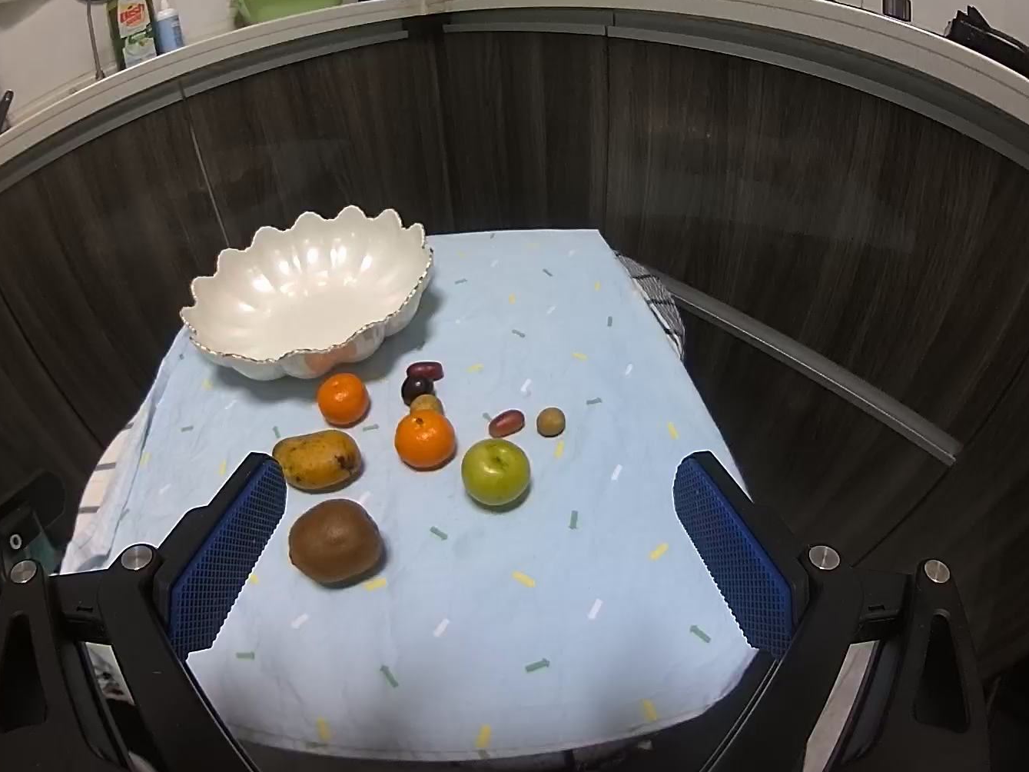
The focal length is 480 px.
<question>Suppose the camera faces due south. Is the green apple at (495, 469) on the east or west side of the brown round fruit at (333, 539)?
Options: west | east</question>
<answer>west</answer>
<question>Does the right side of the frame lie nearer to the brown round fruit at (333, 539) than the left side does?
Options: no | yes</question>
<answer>no</answer>
